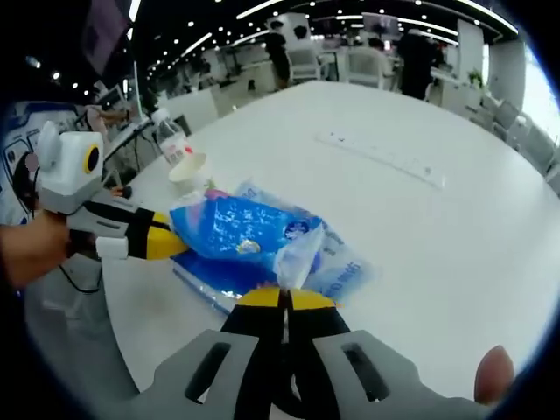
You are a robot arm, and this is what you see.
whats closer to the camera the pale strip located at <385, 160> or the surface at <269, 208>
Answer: surface at <269, 208>
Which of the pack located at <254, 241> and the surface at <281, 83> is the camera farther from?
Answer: surface at <281, 83>
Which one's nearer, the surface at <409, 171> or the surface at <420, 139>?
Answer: surface at <409, 171>
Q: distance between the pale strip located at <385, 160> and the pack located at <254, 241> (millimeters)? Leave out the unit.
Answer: 293
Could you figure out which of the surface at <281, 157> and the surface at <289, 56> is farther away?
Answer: surface at <289, 56>
